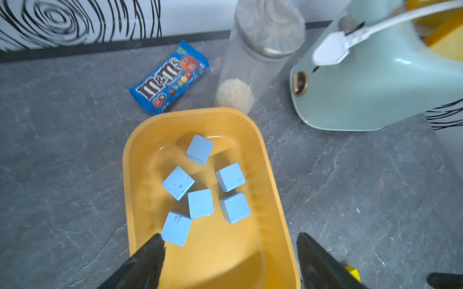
[request] In which lateral direction, left or right, does the blue candy packet sit relative to the gripper?
A. right B. left
[reply] B
[request] Gripper needs to face the yellow tray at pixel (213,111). What's the shift across and up/down?
A. 2 centimeters to the left, 3 centimeters up B. 2 centimeters to the right, 3 centimeters down C. 2 centimeters to the left, 3 centimeters down D. 2 centimeters to the right, 3 centimeters up
[reply] A
[request] For alignment with the blue candy packet, how much vertical motion in the tool frame does the gripper need?
A. 6 centimeters down B. 6 centimeters up
[reply] B
